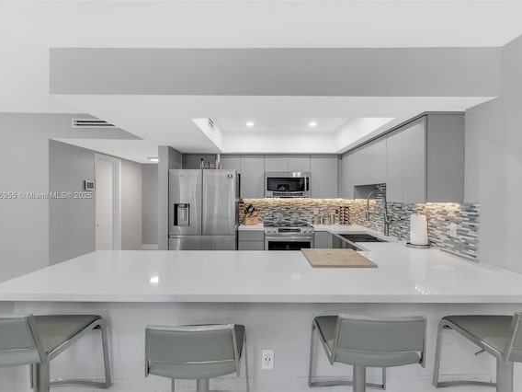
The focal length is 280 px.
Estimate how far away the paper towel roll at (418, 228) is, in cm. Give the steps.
Opposite edges: (419, 214), (418, 246)
Actual size ≈ 30.3 cm
Size in the image = √((419 − 418)² + (246 − 214)²) = 32 px
Depth = focal length × actual size ÷ size in the image = 280 × 30.3 ÷ 32 = 265.1 cm
